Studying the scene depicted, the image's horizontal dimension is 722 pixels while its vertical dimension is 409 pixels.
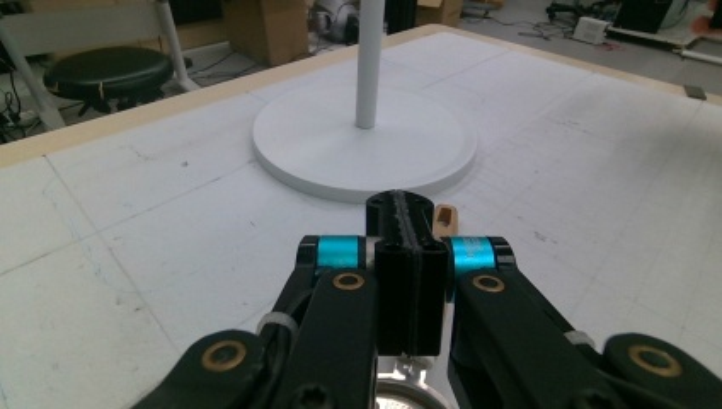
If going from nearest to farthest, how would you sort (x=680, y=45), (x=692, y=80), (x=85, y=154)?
(x=85, y=154) < (x=692, y=80) < (x=680, y=45)

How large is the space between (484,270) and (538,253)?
202 mm

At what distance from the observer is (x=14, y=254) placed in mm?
227

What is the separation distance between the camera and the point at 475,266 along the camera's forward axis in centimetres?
7.5

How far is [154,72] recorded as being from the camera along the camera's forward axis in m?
1.003

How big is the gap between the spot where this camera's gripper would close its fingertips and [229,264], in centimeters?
15.0

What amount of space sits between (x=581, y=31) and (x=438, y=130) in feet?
10.392

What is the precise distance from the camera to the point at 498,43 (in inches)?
24.93

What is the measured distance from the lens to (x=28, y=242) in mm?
235

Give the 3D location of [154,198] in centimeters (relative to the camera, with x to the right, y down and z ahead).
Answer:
(-15.4, -0.4, 27.4)

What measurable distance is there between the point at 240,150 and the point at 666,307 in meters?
0.327

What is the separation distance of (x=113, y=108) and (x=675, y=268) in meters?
1.231

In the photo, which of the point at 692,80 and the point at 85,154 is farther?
the point at 692,80

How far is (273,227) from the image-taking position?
0.838 ft

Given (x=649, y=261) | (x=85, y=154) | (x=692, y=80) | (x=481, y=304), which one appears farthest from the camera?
(x=692, y=80)

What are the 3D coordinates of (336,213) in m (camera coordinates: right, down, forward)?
(-0.018, 0.007, 0.268)

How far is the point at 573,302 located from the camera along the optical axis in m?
0.216

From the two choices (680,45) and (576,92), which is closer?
(576,92)

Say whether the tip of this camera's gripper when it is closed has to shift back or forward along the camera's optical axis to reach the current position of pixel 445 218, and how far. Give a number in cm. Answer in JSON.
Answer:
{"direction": "forward", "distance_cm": 14.7}

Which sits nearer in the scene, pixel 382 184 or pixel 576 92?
pixel 382 184

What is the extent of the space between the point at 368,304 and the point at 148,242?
22.8 centimetres

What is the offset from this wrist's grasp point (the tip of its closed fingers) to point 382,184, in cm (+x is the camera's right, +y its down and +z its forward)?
(0.6, -2.2, 16.7)

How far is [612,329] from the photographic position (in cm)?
20.3

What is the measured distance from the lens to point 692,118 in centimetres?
41.6

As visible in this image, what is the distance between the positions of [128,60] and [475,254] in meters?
1.245

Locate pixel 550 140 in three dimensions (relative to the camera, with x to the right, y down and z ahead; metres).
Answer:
(0.188, -0.063, 0.365)

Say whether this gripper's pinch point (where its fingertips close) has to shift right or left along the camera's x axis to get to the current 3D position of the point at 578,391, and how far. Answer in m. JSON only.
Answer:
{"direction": "right", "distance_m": 0.017}
